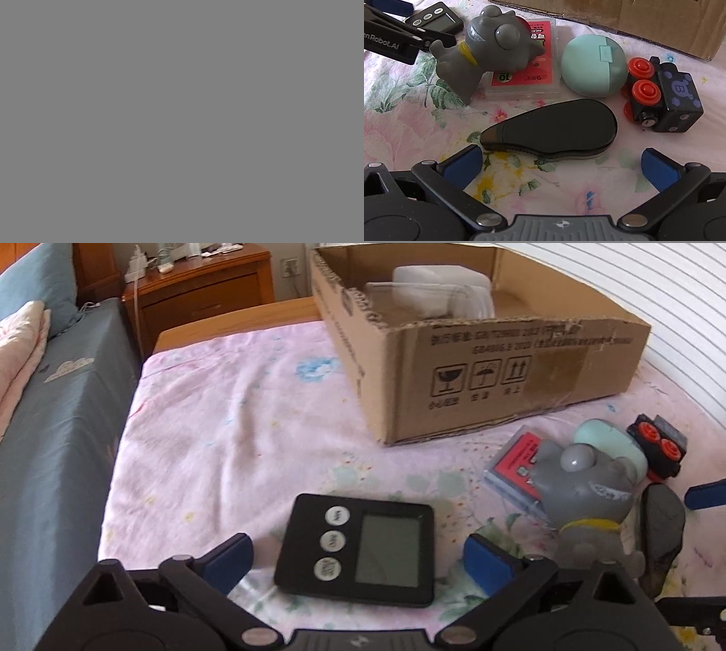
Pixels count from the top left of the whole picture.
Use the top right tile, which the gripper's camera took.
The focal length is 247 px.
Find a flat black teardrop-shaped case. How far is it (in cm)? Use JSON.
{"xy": [555, 127], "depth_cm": 15.2}
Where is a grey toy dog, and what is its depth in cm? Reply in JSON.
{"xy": [492, 45], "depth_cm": 15.4}
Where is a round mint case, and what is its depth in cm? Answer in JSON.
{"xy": [592, 65], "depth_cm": 17.3}
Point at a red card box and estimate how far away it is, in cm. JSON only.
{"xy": [541, 70], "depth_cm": 18.4}
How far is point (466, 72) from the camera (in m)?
0.158
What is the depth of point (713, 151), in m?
0.153
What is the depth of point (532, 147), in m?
0.144
